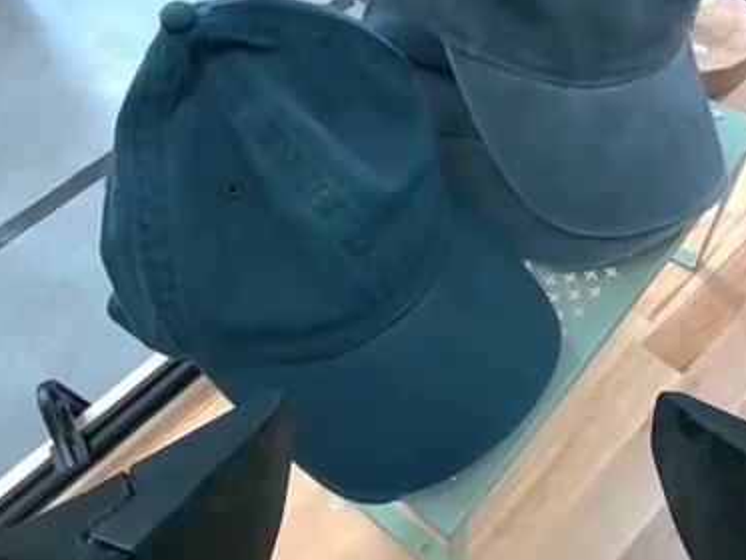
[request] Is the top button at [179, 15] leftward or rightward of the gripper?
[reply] left
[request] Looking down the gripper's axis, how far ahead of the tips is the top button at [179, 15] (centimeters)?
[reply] 18.9 centimeters
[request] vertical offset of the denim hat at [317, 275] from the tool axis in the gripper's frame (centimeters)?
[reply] down by 2.0 centimeters
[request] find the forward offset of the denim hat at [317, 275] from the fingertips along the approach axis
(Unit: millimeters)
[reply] 163 millimeters
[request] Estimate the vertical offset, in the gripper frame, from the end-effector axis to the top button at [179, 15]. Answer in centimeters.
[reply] up by 8.1 centimeters
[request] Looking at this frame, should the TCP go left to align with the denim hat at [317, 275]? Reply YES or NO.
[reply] YES
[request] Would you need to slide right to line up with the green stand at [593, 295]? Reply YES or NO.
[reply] YES
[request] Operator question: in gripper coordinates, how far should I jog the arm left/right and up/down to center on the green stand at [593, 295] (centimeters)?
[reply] right by 8.7 centimeters, down by 5.4 centimeters
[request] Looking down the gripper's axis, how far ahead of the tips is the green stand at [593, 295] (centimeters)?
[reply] 23.9 centimeters
